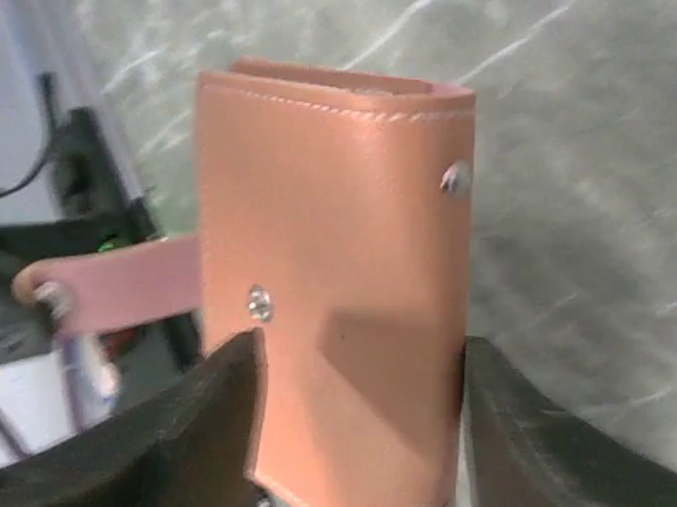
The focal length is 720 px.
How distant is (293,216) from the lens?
0.490ft

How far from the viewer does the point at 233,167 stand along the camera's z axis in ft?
0.525

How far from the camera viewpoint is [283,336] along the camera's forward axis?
16.2 cm

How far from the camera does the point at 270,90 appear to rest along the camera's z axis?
0.144 metres

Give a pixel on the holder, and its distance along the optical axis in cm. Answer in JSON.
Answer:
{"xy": [345, 263], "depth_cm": 14.1}

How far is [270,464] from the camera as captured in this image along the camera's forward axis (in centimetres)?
17.5

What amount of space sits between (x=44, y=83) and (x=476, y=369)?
0.387 meters

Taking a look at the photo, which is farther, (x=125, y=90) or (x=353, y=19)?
(x=125, y=90)

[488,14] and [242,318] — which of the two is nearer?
[242,318]

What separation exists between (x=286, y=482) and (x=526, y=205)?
0.100 meters

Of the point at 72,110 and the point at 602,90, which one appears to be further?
the point at 72,110

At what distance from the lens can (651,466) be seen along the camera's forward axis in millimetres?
79

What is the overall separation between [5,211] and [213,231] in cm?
44.3

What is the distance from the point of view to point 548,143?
0.641 feet

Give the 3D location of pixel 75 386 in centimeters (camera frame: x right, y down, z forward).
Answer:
(-17.4, 8.9, 49.3)

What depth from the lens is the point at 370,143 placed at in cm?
12.9

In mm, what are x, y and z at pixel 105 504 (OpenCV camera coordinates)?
(-22, 24, 70)
